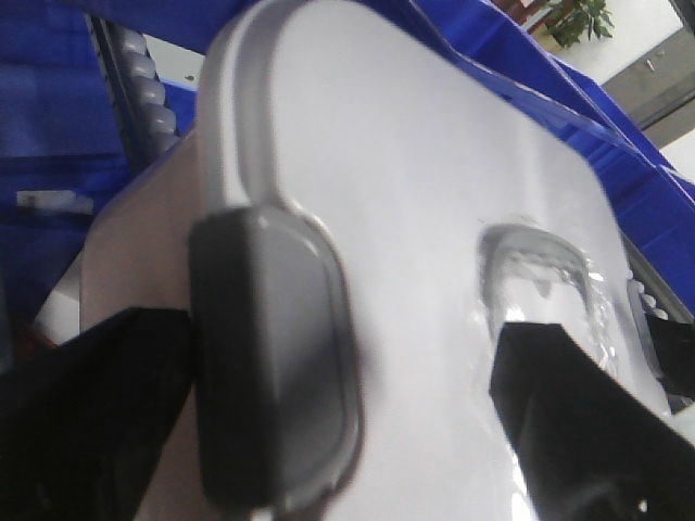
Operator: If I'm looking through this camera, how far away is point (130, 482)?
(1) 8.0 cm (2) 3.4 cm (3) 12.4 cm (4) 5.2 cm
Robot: 1
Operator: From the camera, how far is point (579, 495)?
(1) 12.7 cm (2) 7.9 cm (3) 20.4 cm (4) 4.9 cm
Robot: 2
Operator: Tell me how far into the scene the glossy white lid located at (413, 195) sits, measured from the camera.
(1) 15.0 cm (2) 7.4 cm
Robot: 1
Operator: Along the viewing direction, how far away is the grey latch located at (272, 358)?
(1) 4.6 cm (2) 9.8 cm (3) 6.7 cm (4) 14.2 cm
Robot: 2
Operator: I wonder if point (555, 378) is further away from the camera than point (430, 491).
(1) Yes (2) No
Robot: 2
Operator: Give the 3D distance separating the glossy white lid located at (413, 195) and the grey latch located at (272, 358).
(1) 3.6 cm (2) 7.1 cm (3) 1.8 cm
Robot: 2
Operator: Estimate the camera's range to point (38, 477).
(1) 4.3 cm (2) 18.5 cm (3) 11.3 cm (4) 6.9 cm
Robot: 4
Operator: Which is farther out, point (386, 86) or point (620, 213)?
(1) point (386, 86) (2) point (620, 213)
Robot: 2
